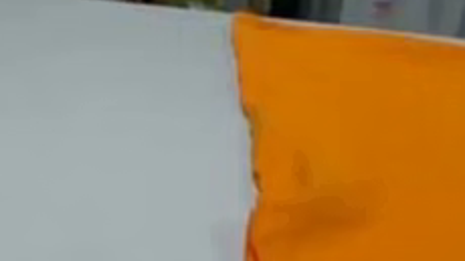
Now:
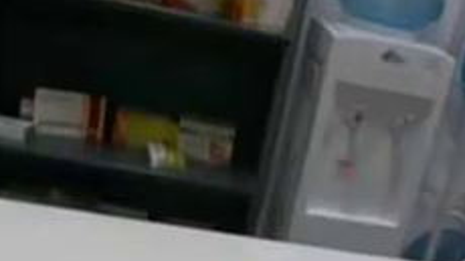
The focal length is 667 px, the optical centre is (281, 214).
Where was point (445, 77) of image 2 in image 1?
out of view
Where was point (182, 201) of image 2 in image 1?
hidden
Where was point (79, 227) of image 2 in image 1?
[122, 12]
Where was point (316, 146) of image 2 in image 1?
out of view
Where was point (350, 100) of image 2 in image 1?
out of view
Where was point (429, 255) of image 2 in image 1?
out of view
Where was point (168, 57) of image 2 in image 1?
out of view
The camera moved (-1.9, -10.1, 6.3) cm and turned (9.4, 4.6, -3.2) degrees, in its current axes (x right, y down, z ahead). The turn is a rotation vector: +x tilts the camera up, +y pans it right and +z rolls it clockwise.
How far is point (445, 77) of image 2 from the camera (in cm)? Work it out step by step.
Same point in image 1: out of view, so can't triangulate
Depth by eye ≈ 152.3 cm
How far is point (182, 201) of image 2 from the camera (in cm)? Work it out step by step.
Same point in image 1: hidden, so can't triangulate
Depth by eye ≈ 189.7 cm
